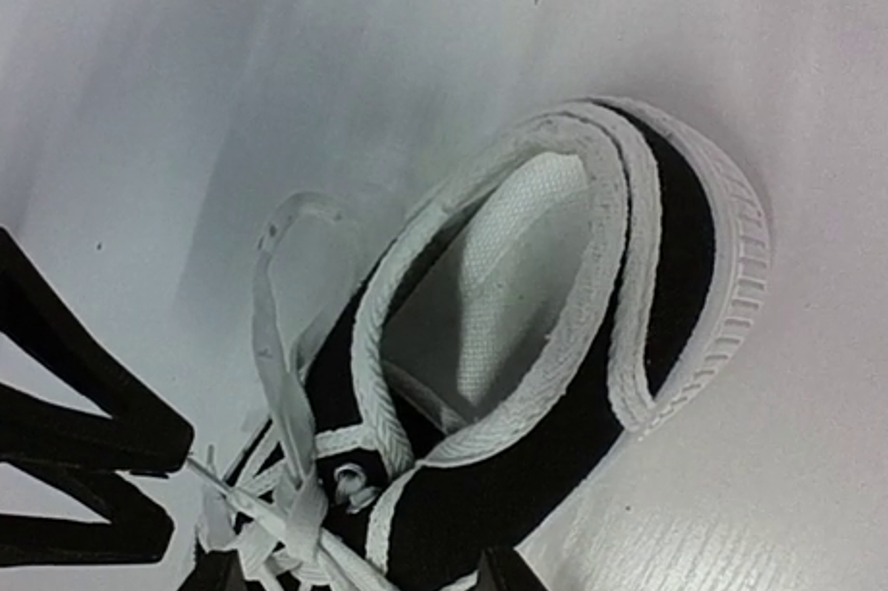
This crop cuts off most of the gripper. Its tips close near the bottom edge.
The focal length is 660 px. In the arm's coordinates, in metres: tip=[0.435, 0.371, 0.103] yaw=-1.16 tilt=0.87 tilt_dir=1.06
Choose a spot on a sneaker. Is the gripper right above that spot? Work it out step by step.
Sneaker: at (574, 298)
Where the gripper would land: (477, 528)
Error right in the image: about 0.028 m
Error up in the image: about 0.044 m
Image right, in the arm's axes = (cos(yaw), sin(yaw)) = (cos(-1.16), sin(-1.16)) = (0.399, -0.917)
Image up, in the arm's axes = (-sin(yaw), cos(yaw)) = (0.917, 0.399)
Move = error right * image right + error up * image up = 0.028 * (0.399, -0.917) + 0.044 * (0.917, 0.399) = (0.052, -0.008) m
New position = tip + move = (0.435, 0.371) + (0.052, -0.008) = (0.487, 0.363) m
Length of the move = sqrt(0.052^2 + (-0.008)^2) = 0.053 m
Lined up (within 0.02 m)? 0.053 >= 0.02, so no
